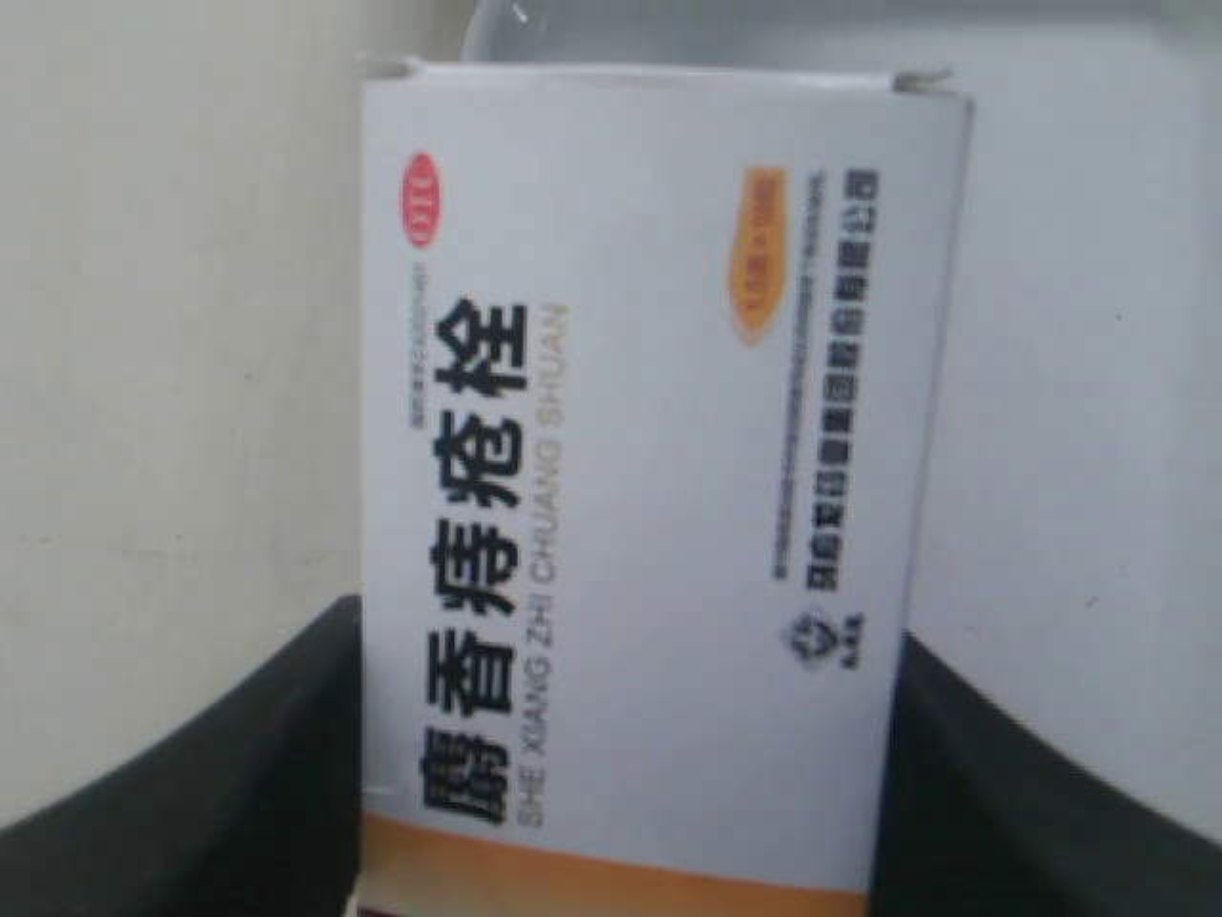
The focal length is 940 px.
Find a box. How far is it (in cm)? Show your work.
Pixel: (655, 287)
Edge pixels: (366, 489), (917, 498)
Size in pixels = √((917 − 366)² + (498 − 489)²) = 551 px
Physical size ≈ 5.6 cm
Distance = focal length × physical size / size in pixels = 940 × 5.6 / 551 = 9.6 cm
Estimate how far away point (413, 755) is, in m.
0.102
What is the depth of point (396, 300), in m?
0.095
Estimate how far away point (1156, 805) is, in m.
0.240
